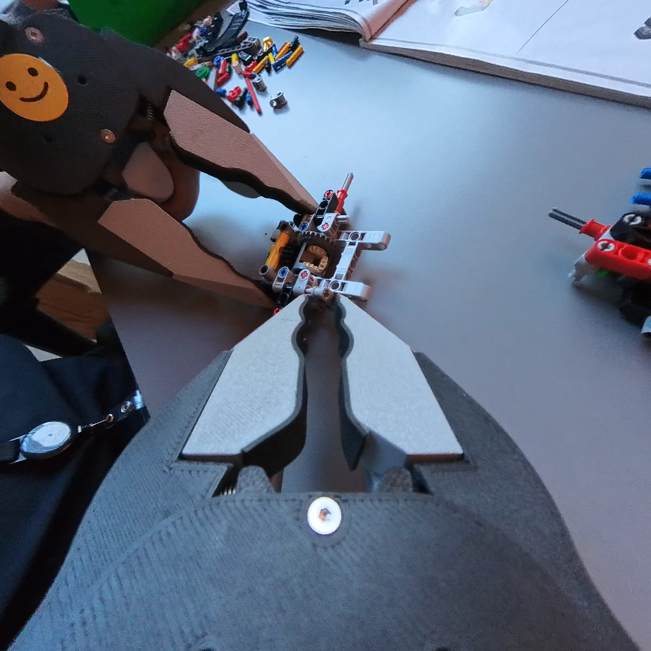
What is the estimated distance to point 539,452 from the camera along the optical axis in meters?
0.118

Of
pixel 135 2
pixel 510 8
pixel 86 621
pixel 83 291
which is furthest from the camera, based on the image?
pixel 83 291

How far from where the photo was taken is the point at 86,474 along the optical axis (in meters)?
0.200

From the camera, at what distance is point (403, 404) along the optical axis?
0.251 ft

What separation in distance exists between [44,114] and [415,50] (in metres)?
0.251

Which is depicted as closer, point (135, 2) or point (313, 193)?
point (313, 193)

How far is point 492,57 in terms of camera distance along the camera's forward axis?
19.1cm

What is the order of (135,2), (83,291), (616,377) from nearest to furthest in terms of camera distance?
(616,377), (135,2), (83,291)

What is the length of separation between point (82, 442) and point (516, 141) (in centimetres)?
36.3

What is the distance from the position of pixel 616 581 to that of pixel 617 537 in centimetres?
1.4

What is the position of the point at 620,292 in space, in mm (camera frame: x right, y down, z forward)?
(134, -15, 128)

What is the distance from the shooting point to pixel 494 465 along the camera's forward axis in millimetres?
63

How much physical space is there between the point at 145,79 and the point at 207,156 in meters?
0.041

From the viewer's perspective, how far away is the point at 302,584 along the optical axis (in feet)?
0.138

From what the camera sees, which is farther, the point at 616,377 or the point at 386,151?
the point at 386,151

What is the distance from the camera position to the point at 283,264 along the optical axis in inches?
6.96

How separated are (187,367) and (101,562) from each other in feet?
0.521

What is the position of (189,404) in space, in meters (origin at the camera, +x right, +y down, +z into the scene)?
(-0.037, 0.022, 0.075)

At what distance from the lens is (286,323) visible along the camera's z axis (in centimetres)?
11.0

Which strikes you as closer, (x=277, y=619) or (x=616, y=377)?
(x=277, y=619)

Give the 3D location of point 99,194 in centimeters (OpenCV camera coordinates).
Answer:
(-11.7, -6.8, 14.2)

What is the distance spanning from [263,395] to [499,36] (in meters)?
0.288

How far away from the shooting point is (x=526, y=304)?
0.139 m
